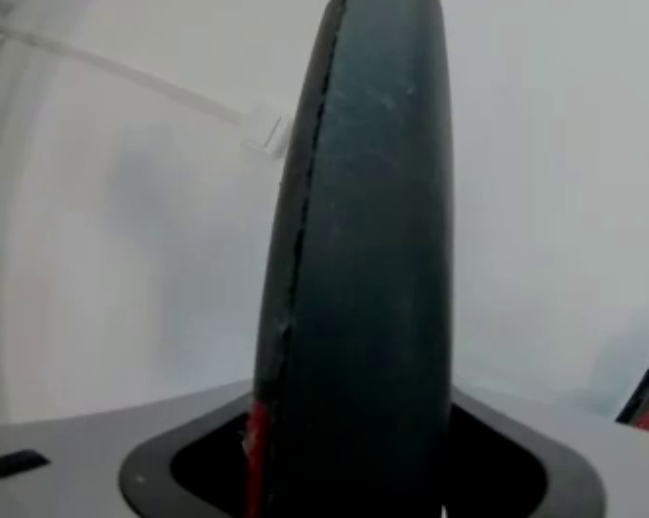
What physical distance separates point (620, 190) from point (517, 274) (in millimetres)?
371

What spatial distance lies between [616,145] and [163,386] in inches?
52.00

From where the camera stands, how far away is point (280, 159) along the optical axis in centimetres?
59.0

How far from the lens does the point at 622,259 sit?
20.97 inches

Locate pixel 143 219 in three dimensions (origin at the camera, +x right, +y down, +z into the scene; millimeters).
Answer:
(-427, -86, 650)

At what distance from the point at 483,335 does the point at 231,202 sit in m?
0.631

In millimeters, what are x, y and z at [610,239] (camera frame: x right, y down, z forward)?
(702, -38, 530)

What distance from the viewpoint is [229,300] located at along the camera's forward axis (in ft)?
2.150

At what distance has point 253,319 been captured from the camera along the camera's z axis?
656 millimetres

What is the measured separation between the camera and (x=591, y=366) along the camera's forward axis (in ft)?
1.921

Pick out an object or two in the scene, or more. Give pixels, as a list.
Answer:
- floor nozzle [360,194]

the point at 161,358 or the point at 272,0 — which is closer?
the point at 272,0

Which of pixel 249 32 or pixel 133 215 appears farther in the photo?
pixel 133 215

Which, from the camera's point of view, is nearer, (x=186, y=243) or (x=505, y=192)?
(x=505, y=192)

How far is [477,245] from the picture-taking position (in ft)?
1.881

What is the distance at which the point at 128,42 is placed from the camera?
583 millimetres

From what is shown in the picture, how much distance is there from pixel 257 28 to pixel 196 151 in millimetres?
306

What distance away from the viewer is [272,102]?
56.8cm
